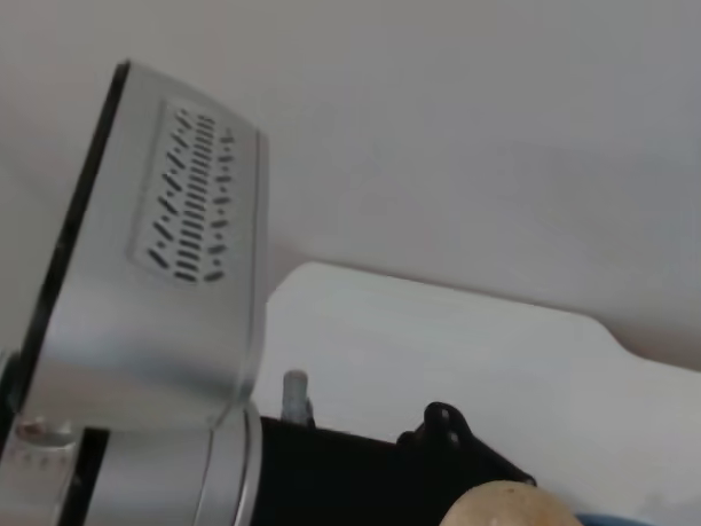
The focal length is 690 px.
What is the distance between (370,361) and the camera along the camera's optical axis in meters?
0.600

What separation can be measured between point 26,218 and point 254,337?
0.941 m

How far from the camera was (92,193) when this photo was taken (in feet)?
0.451

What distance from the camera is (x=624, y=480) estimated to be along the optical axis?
402mm

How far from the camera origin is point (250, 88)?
519mm

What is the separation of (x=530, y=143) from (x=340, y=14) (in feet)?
0.428

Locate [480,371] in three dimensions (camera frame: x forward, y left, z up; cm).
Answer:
(52.3, -9.8, -8.2)

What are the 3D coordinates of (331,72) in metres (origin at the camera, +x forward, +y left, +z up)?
(0.446, 0.012, 0.122)

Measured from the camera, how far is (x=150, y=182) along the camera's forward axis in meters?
0.147

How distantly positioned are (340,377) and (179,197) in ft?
1.552

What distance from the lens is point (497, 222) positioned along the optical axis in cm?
47.1

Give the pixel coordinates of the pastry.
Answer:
(513, 517)

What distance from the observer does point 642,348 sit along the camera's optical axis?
0.487 meters

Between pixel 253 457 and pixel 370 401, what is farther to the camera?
pixel 370 401

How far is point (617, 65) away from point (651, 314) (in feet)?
0.639

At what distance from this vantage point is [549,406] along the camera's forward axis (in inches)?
18.40

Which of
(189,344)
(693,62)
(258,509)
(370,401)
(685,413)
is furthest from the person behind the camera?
(370,401)

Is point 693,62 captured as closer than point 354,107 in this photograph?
Yes
